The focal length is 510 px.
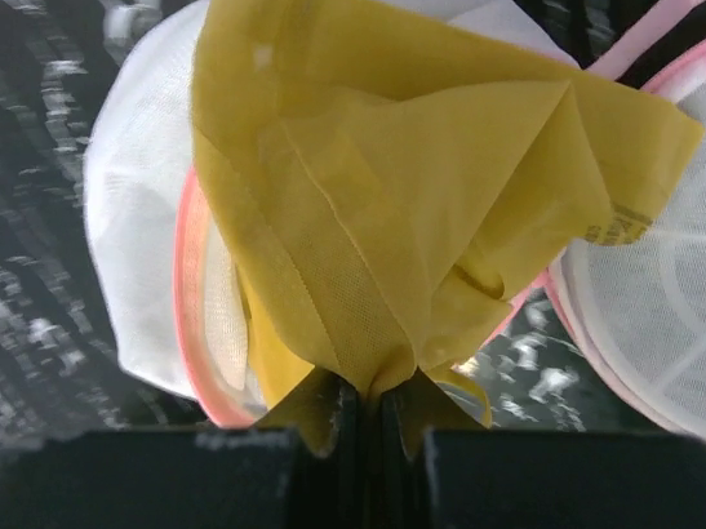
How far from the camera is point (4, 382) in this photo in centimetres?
39.7

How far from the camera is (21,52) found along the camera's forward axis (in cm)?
24.9

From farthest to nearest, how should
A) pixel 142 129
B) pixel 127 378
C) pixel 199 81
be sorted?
1. pixel 127 378
2. pixel 142 129
3. pixel 199 81

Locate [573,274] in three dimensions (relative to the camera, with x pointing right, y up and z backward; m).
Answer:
(0.080, -0.003, -0.178)

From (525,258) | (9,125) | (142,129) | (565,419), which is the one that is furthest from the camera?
(9,125)

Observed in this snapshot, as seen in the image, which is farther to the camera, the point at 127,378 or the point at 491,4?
the point at 127,378

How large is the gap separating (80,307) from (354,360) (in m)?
0.275

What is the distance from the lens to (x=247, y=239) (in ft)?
0.369

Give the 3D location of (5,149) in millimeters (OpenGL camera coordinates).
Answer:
(-189, 63, -282)

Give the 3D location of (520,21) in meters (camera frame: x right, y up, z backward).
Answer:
(0.053, 0.077, -0.157)

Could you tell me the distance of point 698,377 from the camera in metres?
0.180

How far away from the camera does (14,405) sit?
408mm

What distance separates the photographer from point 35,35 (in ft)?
0.791

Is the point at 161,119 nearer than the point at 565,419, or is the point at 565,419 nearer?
the point at 161,119

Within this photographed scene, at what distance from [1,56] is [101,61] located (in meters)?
0.062

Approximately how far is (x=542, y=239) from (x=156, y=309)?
0.157 metres

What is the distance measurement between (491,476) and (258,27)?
0.379 ft

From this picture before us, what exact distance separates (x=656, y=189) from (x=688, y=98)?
32mm

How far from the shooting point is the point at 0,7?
0.242 meters

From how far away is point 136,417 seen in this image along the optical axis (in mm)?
351

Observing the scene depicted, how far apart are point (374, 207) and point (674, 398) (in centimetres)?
15.2

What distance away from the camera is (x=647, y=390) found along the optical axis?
0.185m

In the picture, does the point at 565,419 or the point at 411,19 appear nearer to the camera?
the point at 411,19
